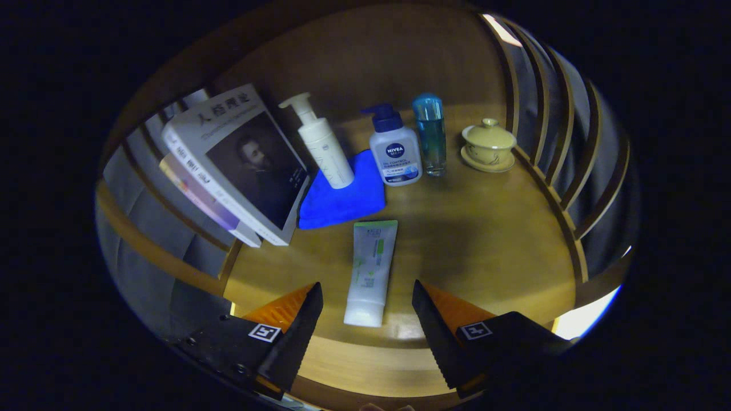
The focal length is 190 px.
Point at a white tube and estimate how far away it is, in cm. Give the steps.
Position in the image: (370, 273)
Edges: (351, 270), (390, 274)
Span in pixels = √((390 - 351)² + (274 - 270)²) = 39 px
Real span ≈ 4.3 cm
Distance from the camera = focal length · real span / span in pixels = 190 · 4.3 / 39 = 20.9 cm
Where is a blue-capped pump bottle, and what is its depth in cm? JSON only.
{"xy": [395, 154], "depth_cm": 22.9}
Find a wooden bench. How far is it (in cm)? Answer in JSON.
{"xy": [485, 240], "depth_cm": 18.8}
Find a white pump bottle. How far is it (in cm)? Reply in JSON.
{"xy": [326, 149], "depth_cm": 24.2}
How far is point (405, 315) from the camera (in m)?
0.165
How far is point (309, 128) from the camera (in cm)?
21.3
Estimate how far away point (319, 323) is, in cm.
18.2
